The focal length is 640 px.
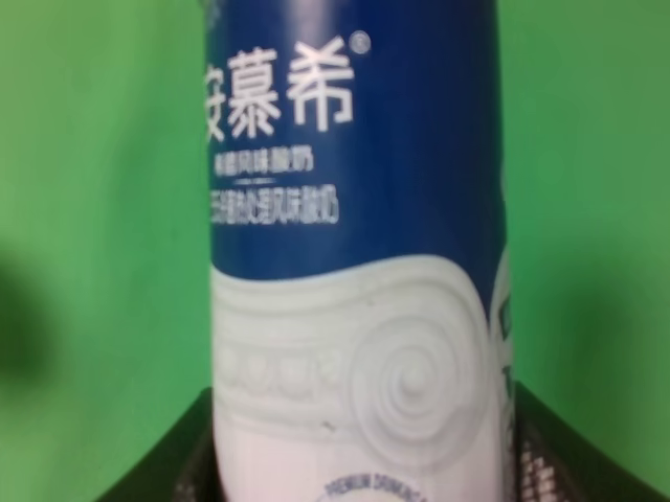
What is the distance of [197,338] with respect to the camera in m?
0.281

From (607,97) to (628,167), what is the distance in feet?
0.117

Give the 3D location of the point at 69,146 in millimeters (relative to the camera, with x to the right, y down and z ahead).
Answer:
(-123, -49, 297)

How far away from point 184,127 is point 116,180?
0.040m

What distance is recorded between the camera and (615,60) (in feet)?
1.018

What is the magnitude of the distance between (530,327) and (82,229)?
0.673 ft

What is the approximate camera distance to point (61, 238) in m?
0.288

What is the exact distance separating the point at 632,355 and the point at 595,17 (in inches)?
6.43

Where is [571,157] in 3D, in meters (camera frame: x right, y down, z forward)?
(0.109, -0.044, 0.300)

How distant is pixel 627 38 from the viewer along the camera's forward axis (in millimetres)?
313

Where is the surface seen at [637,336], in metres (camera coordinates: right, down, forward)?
(0.133, 0.037, 0.285)

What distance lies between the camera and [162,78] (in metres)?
0.304

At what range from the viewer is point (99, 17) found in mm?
310

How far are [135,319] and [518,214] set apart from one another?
17.9 centimetres

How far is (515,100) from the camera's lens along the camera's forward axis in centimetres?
30.5

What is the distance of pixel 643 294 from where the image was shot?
28.8cm

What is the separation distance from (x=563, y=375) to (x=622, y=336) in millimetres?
32

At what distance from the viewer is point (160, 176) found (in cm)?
29.5
